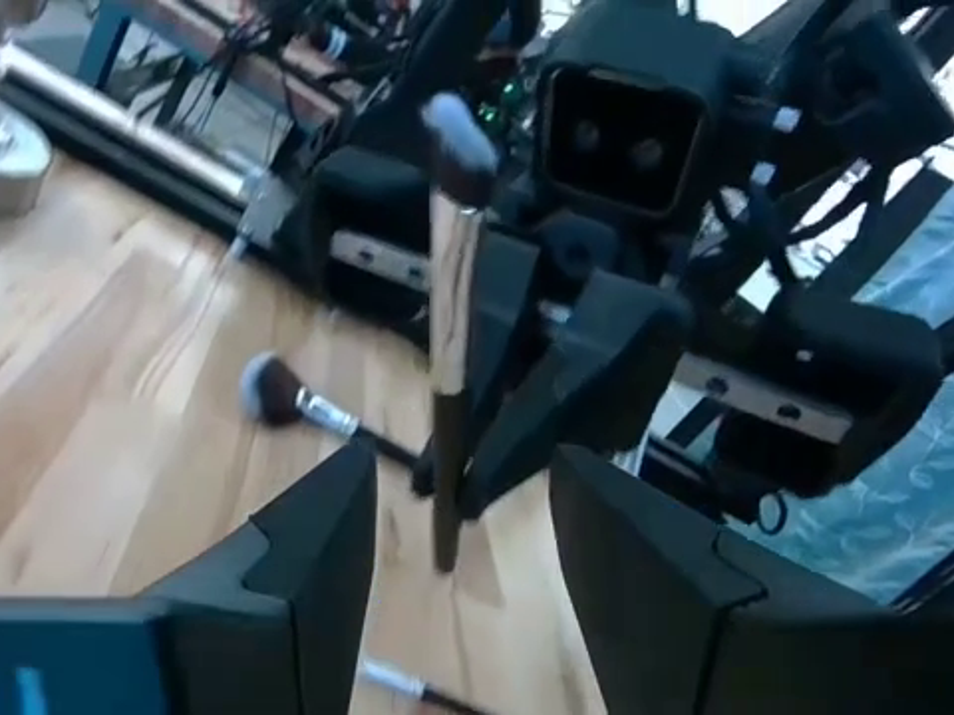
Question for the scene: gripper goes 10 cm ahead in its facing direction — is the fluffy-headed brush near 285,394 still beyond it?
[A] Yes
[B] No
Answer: A
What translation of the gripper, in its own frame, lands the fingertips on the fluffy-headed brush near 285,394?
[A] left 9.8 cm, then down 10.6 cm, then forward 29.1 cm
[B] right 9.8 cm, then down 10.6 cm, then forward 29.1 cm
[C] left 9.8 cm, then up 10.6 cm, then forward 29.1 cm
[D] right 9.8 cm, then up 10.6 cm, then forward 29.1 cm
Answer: A
